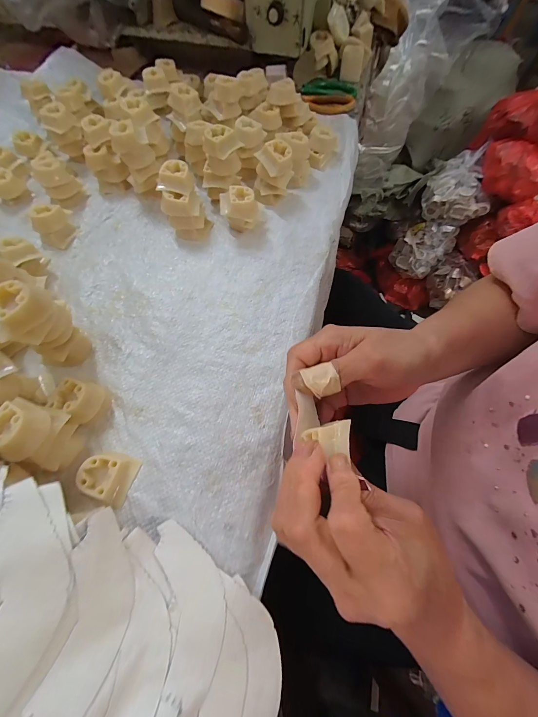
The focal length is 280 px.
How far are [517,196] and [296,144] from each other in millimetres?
927

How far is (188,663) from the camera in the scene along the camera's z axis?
0.592 feet

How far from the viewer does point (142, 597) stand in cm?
18.6

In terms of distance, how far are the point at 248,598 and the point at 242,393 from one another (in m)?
0.16

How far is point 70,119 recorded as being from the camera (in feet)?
1.33

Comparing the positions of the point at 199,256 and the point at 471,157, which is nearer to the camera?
the point at 199,256

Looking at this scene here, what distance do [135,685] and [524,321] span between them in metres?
0.39

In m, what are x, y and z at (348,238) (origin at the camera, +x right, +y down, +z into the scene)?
(0.348, -0.523, 1.216)

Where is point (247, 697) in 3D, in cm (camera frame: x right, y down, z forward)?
(-1.4, 22.6, 18.5)

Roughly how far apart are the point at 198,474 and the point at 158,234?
304mm

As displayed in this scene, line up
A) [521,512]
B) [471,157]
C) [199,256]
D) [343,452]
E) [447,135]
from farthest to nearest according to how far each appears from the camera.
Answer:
1. [447,135]
2. [471,157]
3. [199,256]
4. [521,512]
5. [343,452]

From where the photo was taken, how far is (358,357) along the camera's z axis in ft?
0.60

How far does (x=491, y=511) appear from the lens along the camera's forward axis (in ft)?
0.68

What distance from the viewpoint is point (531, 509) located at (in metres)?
0.18

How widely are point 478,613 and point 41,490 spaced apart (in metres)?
0.34

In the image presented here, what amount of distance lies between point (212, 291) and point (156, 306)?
6.6cm

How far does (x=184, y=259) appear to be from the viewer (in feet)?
1.14

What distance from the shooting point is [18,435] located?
0.20 m

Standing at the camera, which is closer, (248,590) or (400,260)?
(248,590)

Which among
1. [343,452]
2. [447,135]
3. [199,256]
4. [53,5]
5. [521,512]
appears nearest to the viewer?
[343,452]

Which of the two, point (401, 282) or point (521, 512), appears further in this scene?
point (401, 282)

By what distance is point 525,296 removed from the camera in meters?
0.23

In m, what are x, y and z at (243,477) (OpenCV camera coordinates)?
(-0.022, 0.103, 0.240)
